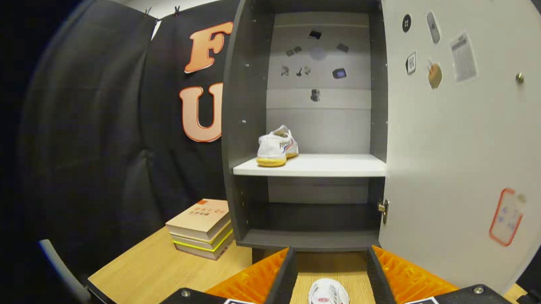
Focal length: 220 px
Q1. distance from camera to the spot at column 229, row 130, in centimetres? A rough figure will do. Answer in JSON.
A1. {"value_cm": 31}

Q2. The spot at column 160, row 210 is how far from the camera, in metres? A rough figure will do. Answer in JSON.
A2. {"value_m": 0.70}

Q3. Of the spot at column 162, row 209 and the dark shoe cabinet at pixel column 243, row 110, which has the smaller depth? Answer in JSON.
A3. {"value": "dark shoe cabinet at pixel column 243, row 110"}

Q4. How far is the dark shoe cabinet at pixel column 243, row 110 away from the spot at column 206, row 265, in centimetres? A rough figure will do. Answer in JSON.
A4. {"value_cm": 35}

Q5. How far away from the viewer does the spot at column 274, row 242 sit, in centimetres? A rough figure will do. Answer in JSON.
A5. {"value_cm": 32}

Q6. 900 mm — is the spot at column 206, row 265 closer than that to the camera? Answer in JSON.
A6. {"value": true}

